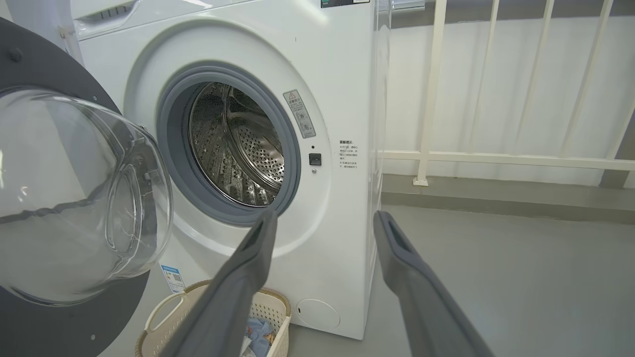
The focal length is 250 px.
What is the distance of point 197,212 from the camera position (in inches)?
21.90

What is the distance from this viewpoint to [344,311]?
0.515m

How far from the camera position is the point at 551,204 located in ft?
3.114

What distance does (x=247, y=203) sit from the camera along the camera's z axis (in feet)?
1.934

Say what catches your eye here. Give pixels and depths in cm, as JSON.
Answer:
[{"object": "white railing", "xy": [432, 87], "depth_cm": 98.1}]

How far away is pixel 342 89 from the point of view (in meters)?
0.345

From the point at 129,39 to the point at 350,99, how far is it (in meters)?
0.401

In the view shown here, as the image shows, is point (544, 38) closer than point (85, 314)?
No

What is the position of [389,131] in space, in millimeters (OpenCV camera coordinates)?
(340, -208, 1132)

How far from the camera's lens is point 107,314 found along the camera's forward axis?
0.361m

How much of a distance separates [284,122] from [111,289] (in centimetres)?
38.1

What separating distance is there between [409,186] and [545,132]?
0.574m

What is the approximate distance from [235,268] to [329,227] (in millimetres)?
384

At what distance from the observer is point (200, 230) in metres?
0.572

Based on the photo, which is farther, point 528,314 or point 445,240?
point 445,240

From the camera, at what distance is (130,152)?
37.4 centimetres

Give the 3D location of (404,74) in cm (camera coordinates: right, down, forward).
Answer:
(37.5, -43.5, 103.8)

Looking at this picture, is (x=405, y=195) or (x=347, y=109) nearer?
(x=347, y=109)
